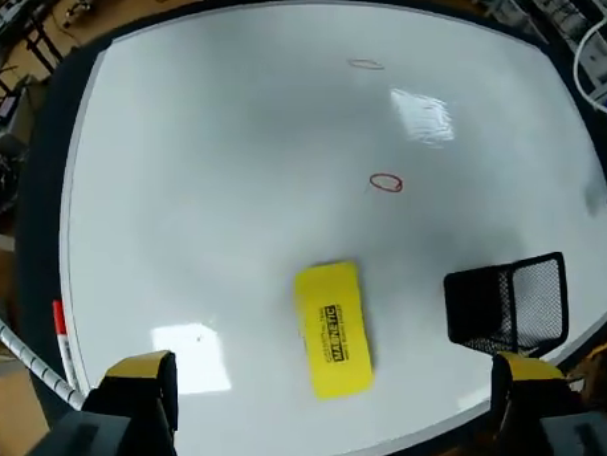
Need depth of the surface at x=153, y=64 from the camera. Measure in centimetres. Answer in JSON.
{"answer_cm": 28.3}
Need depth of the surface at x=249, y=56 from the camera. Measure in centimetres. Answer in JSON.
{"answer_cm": 28.8}
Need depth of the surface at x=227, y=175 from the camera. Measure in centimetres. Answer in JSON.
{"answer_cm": 25.4}
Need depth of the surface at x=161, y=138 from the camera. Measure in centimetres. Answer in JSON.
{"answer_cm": 25.9}
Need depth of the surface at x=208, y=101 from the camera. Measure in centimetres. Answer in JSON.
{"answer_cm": 27.1}
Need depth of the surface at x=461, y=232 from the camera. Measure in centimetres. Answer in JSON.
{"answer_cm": 25.5}
